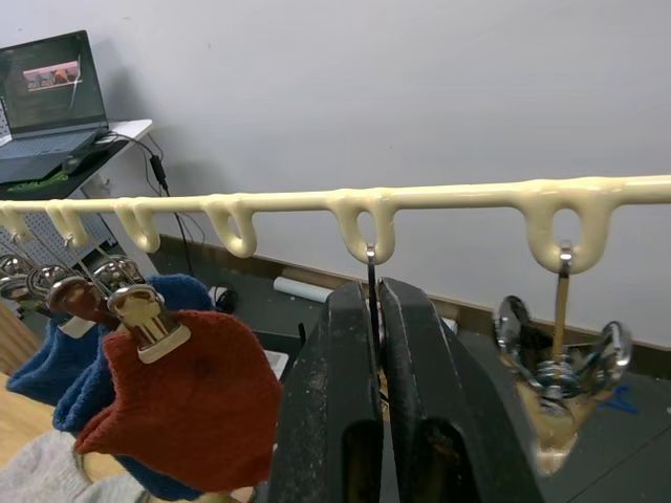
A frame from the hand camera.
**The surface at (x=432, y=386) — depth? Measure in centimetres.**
6.3 centimetres

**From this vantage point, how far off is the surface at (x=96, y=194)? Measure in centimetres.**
94.4 centimetres

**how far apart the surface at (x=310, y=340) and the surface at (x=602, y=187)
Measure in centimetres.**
6.9 centimetres

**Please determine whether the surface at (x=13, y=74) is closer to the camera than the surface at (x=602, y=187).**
nope

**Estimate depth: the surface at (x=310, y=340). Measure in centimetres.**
7.8 centimetres

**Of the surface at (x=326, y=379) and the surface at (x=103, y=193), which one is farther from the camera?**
the surface at (x=103, y=193)

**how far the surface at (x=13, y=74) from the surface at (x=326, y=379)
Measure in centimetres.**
138.3 centimetres

